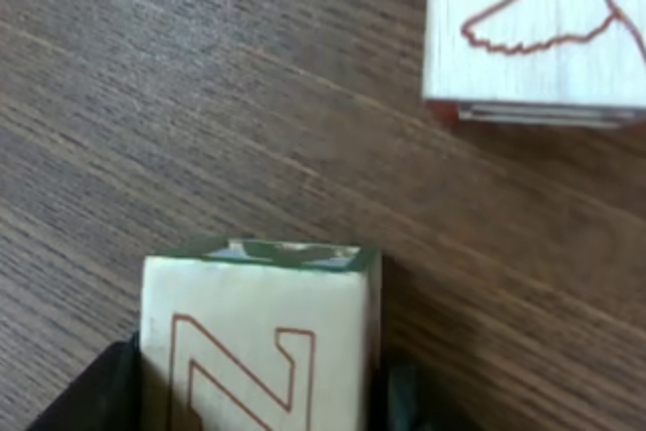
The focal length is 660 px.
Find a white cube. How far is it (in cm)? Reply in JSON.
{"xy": [258, 309], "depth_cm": 8.4}
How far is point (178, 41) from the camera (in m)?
0.120
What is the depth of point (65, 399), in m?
0.073
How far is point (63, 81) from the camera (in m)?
0.128
